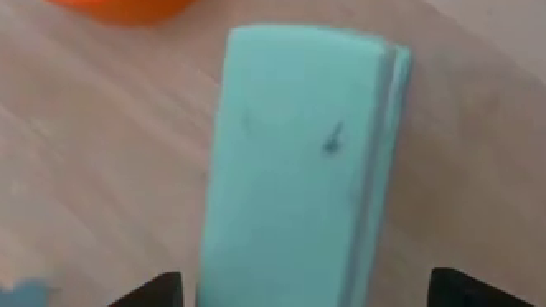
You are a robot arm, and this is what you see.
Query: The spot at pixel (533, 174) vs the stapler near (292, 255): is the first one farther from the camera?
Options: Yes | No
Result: Yes
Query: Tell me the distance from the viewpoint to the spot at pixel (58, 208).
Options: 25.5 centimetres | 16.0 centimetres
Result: 16.0 centimetres
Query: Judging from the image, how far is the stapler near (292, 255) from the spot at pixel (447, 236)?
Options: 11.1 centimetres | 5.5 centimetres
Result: 5.5 centimetres
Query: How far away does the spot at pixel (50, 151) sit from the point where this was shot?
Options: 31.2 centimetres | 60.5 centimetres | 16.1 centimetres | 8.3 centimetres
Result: 16.1 centimetres
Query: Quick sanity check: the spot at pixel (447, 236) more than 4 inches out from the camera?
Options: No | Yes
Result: Yes
